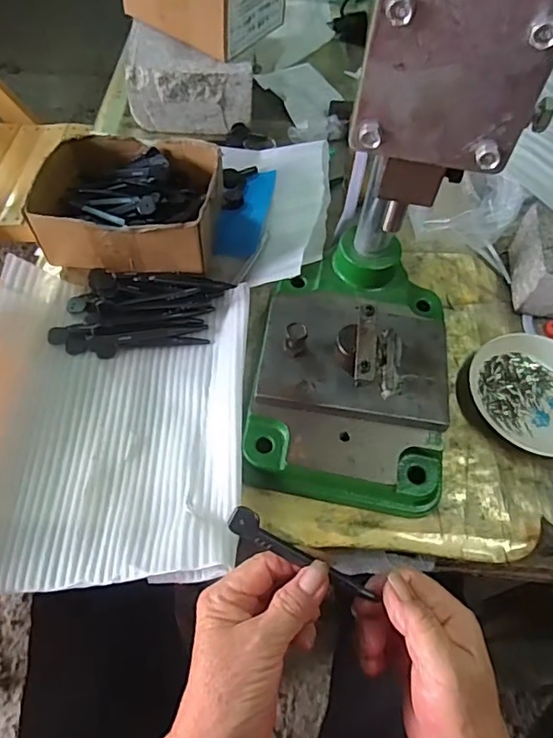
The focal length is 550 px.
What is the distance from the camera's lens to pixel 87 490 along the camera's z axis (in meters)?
0.414

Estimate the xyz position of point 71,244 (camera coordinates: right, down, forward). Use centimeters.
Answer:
(-19.2, -11.6, 51.0)

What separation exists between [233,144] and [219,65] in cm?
8.4

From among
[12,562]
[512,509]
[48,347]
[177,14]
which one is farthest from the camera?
[177,14]

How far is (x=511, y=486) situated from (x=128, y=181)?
44.1 centimetres

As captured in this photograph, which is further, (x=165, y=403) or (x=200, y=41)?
(x=200, y=41)

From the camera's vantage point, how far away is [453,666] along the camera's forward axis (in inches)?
11.26

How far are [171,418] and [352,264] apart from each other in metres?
0.212

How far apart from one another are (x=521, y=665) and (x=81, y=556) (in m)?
0.795

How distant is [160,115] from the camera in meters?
0.637

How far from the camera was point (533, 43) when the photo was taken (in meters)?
0.212

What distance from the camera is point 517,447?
1.512ft

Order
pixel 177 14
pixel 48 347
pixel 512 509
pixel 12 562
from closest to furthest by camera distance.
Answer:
pixel 12 562 → pixel 512 509 → pixel 48 347 → pixel 177 14

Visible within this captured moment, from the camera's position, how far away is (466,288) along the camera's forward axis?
0.554m

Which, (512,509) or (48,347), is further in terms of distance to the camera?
(48,347)

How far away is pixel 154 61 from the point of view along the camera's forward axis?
600 mm

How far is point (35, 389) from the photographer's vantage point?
1.492 ft

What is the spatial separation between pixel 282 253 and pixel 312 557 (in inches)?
12.07

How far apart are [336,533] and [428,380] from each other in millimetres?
138

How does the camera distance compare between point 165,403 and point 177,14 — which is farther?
point 177,14

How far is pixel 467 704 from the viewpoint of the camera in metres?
0.281

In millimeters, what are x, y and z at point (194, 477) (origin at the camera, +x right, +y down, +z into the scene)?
(-62, 82, 417)

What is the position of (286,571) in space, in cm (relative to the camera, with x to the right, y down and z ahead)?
(0.6, 11.9, 32.4)
